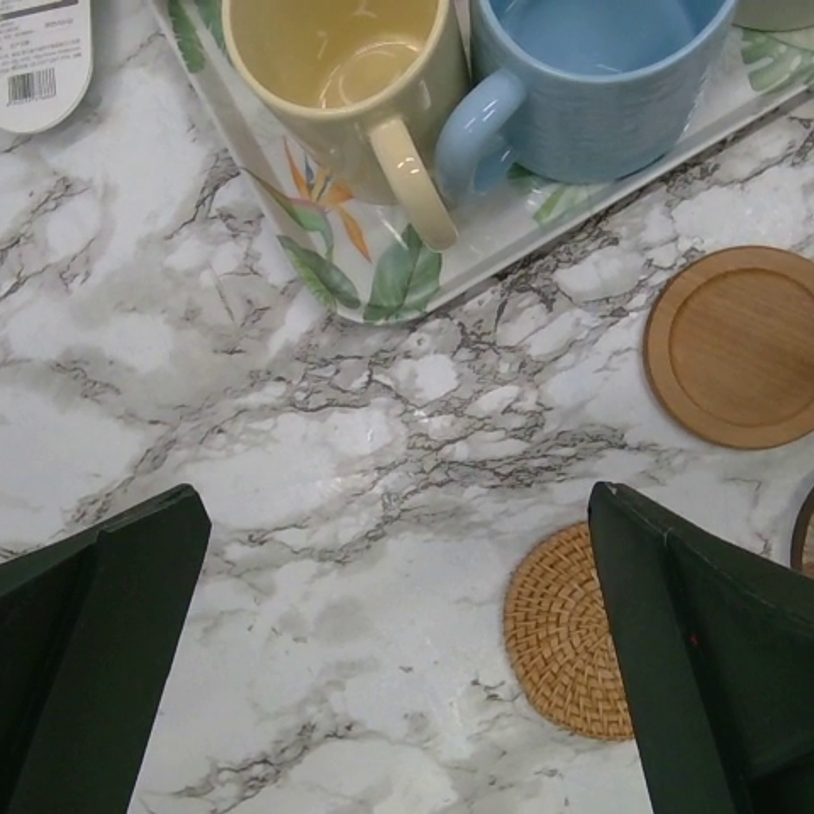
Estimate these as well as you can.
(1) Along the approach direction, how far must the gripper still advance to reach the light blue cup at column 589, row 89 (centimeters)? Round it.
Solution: 15
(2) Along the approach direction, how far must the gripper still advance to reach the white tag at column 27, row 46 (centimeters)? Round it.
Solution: 28
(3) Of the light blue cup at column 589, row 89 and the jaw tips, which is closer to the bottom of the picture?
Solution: The jaw tips.
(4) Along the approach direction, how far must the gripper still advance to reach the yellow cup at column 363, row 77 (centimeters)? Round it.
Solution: 24
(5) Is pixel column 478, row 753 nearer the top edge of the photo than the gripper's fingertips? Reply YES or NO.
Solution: NO.
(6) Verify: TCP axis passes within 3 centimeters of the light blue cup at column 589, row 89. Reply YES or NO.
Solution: NO.
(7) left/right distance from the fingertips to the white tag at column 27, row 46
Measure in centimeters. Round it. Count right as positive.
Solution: -19
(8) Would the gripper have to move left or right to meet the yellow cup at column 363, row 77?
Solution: left
